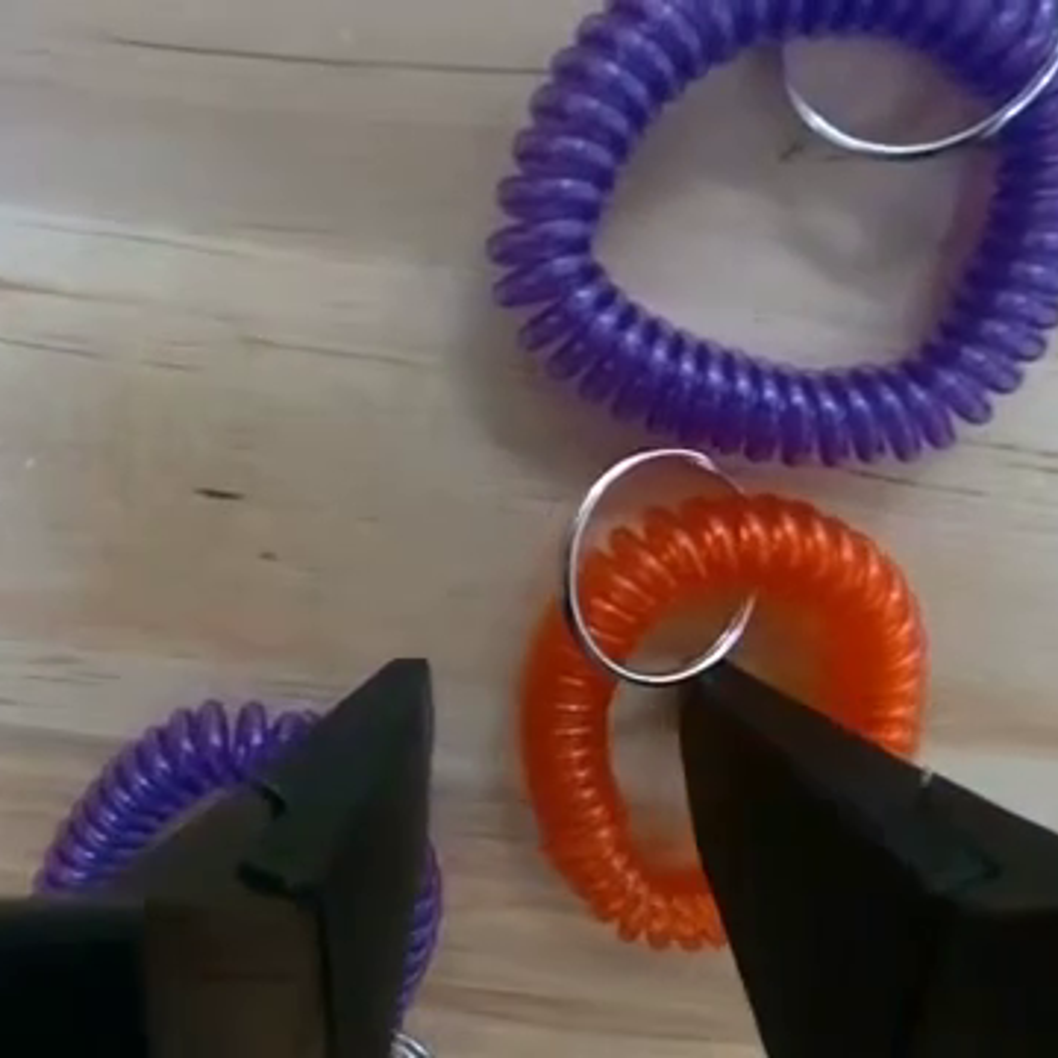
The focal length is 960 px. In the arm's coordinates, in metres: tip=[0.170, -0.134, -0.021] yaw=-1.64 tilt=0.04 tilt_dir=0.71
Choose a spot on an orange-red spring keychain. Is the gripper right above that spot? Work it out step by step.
Orange-red spring keychain: at (739, 545)
Going straight down, the gripper lands at: (565, 695)
Gap right in the picture ≈ 0.017 m
Gap up in the picture ≈ 0.020 m
Picture right, in the arm's axes = (cos(yaw), sin(yaw)) = (cos(-1.64), sin(-1.64)) = (-0.069, -0.998)
Picture up, in the arm's axes = (-sin(yaw), cos(yaw)) = (0.998, -0.069)
Move = gap right * picture right + gap up * picture up = 0.017 * (-0.069, -0.998) + 0.020 * (0.998, -0.069) = (0.019, -0.018) m
Goal = tip + move = (0.170, -0.134) + (0.019, -0.018) = (0.189, -0.152) m
Length of the move = sqrt(0.019^2 + (-0.018)^2) = 0.026 m
Lined up (within 0.02 m)? 0.026 >= 0.02, so no
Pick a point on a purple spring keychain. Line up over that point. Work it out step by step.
Purple spring keychain: at (1027, 48)
Going straight down, the gripper lands at: (565, 695)
Gap right in the picture ≈ 0.037 m
Gap up in the picture ≈ 0.067 m
Picture right, in the arm's axes = (cos(yaw), sin(yaw)) = (cos(-1.64), sin(-1.64)) = (-0.069, -0.998)
Picture up, in the arm's axes = (-sin(yaw), cos(yaw)) = (0.998, -0.069)
Move = gap right * picture right + gap up * picture up = 0.037 * (-0.069, -0.998) + 0.067 * (0.998, -0.069) = (0.064, -0.042) m
Goal = tip + move = (0.170, -0.134) + (0.064, -0.042) = (0.234, -0.176) m
Length of the move = sqrt(0.064^2 + (-0.042)^2) = 0.077 m
Lined up already (within 0.02 m)? 0.077 >= 0.02, so no
